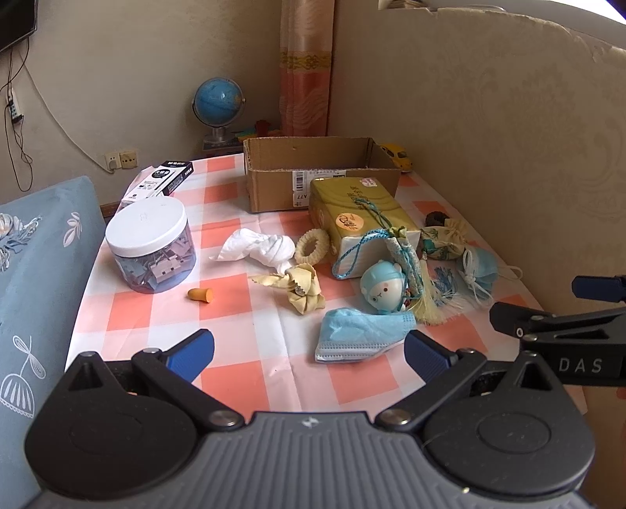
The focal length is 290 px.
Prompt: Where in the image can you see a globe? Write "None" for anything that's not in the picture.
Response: <219, 106>

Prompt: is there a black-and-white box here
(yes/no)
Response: Yes

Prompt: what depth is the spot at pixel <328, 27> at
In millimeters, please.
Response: Approximately 732 millimetres

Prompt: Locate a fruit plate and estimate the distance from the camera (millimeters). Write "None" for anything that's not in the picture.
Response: None

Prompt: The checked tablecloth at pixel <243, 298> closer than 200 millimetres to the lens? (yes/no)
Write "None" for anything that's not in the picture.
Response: No

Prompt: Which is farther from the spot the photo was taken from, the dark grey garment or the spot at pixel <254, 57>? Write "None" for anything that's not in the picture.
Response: None

